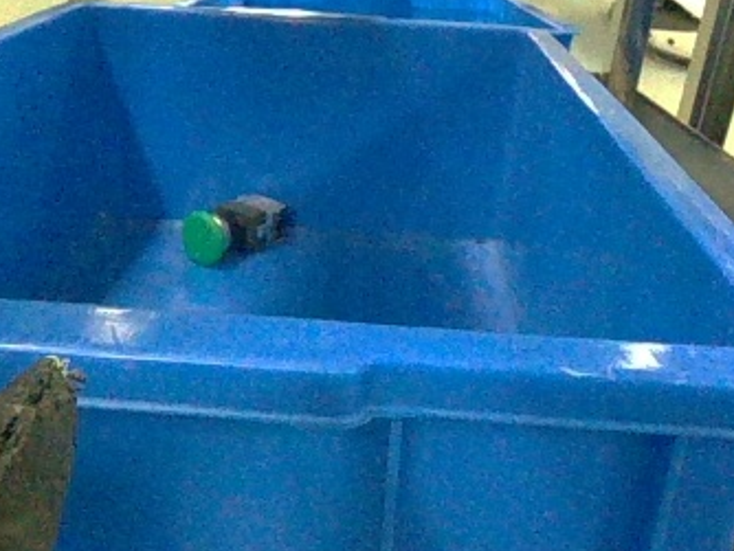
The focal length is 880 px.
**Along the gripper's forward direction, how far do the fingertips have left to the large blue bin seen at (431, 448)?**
Roughly 7.5 centimetres ahead of the tips.

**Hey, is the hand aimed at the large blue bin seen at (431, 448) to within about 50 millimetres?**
no

